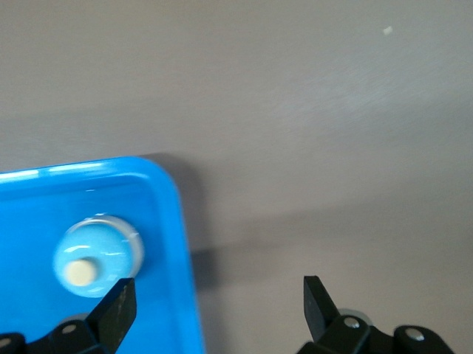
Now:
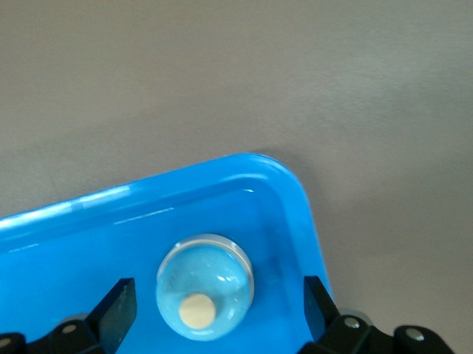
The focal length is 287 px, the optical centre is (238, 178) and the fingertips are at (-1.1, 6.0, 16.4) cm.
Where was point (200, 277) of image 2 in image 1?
[90, 248]
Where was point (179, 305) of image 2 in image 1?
[67, 265]
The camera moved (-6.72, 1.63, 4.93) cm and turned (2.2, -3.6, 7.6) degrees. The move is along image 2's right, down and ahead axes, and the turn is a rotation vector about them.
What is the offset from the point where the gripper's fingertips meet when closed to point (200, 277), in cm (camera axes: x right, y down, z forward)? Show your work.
In image 1: (90, 248)
Lens distortion: small
With the camera's turn undone = (90, 248) rotated by (-2.2, 3.6, -7.6) degrees = (122, 275)
Parallax in x = 122 − 200 = -78 px
Pixels from centre = 122 − 238 = -116 px
Depth = (focal length × move right − pixels from centre × move ahead) ÷ parallax = (287 × (-6.72) − (-116) × 4.93) ÷ (-78) = (-1928.64 − (-571.88)) ÷ (-78) = -1356.76 ÷ (-78) = 17.4 cm
Right of the camera = (x − centre x) × depth ÷ focal length = (200 − 238) × 17.4 ÷ 287 = -2.3 cm
Down from the camera = (y − centre y) × depth ÷ focal length = (277 − 178) × 17.4 ÷ 287 = 6.0 cm
From the fingertips = (right, down, depth) − fingertips = (-2.3, 6.0, 17.4) − (-1.1, 6.0, 16.4) = (-1.2, 0.0, 1.0) cm
Between the fingers? maybe
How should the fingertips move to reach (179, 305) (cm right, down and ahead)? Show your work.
In image 1: (67, 265)
Lens distortion: small
With the camera's turn undone = (67, 265) rotated by (-2.2, 3.6, -7.6) degrees = (102, 294)
Parallax in x = 102 − 179 = -77 px
Pixels from centre = 102 − 238 = -136 px
Depth = (focal length × move right − pixels from centre × move ahead) ÷ parallax = (287 × (-6.72) − (-136) × 4.93) ÷ (-77) = (-1928.64 − (-670.48)) ÷ (-77) = -1258.16 ÷ (-77) = 16.3 cm
Right of the camera = (x − centre x) × depth ÷ focal length = (179 − 238) × 16.3 ÷ 287 = -3.4 cm
Down from the camera = (y − centre y) × depth ÷ focal length = (305 − 178) × 16.3 ÷ 287 = 7.2 cm
From the fingertips = (right, down, depth) − fingertips = (-3.4, 7.2, 16.3) − (-1.1, 6.0, 16.4) = (-2.3, 1.2, -0.1) cm
Between the fingers? maybe
